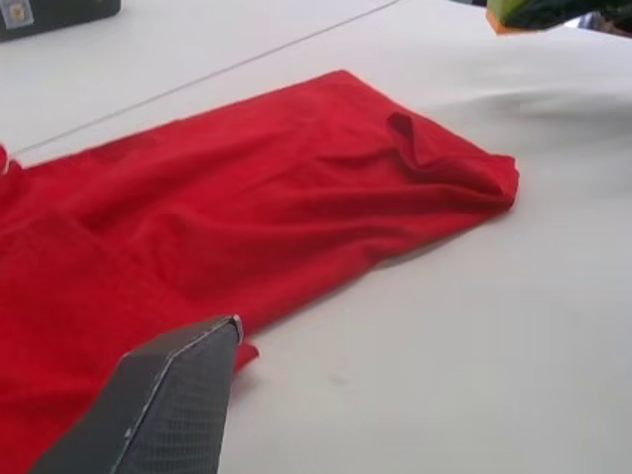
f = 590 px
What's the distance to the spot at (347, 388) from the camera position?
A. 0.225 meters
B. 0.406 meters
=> A
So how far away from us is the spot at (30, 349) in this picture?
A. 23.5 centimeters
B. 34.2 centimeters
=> A
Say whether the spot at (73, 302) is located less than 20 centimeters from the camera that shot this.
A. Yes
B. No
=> B
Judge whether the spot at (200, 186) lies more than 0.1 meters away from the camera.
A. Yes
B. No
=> A
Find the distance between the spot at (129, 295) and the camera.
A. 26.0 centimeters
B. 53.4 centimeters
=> A
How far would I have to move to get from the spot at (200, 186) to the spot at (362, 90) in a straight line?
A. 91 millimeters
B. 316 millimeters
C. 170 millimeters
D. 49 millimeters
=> C
